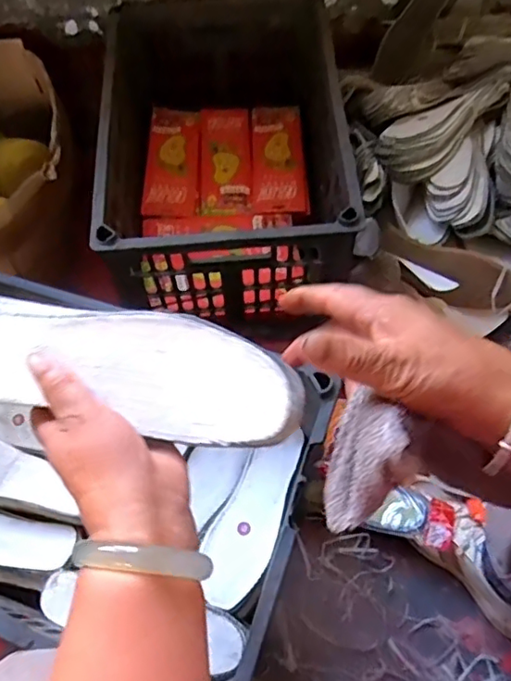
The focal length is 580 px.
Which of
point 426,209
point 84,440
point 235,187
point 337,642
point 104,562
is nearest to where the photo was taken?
point 104,562

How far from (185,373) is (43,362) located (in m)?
0.088

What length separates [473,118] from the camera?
919mm

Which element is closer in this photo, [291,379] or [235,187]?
[291,379]

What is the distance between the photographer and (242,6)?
3.264 feet

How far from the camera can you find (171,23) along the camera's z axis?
3.308 feet

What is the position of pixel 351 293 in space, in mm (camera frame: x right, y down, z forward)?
(57, -28, 351)

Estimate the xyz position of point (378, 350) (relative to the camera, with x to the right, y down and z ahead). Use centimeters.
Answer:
(6.3, 0.5, 29.9)

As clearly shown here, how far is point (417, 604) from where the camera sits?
0.765 metres

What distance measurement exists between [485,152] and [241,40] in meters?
0.462

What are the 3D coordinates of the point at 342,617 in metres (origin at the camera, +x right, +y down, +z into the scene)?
(0.112, 0.355, 0.731)

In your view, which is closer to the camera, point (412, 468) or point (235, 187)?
point (412, 468)

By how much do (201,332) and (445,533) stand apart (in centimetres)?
54.0

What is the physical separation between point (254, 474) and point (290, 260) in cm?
28.9

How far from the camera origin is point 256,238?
73.5cm

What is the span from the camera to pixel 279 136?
1.070 metres

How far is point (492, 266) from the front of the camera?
793 mm

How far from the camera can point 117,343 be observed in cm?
34.7

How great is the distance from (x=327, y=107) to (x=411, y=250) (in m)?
0.249

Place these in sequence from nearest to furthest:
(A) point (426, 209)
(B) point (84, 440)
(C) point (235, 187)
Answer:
(B) point (84, 440) → (A) point (426, 209) → (C) point (235, 187)

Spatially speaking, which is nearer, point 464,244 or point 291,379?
point 291,379

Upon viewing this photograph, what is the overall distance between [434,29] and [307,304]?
960 millimetres

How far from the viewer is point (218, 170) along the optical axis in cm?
104.5
